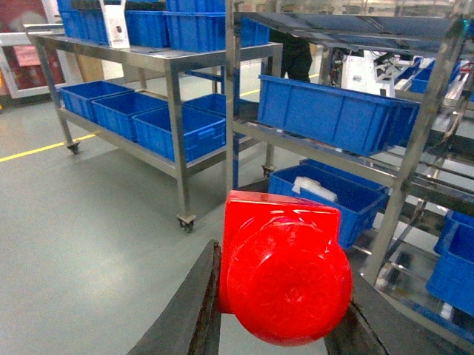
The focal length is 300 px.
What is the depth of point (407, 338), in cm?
6.6
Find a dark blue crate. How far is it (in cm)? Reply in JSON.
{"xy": [358, 220], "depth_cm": 111.5}
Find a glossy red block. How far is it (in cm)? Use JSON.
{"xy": [285, 286], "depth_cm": 6.4}
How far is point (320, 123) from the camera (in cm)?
98.2
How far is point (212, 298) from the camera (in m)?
0.077
